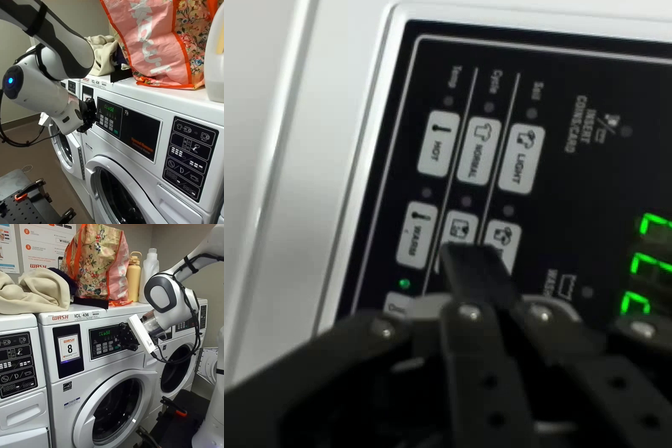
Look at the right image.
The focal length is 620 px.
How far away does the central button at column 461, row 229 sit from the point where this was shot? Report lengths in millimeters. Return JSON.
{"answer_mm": 216}
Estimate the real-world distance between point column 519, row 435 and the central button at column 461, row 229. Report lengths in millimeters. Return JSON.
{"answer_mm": 131}
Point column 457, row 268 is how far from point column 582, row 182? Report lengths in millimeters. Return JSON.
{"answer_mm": 72}
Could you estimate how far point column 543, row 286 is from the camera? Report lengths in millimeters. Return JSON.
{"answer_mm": 208}
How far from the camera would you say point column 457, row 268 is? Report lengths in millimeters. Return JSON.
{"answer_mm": 152}
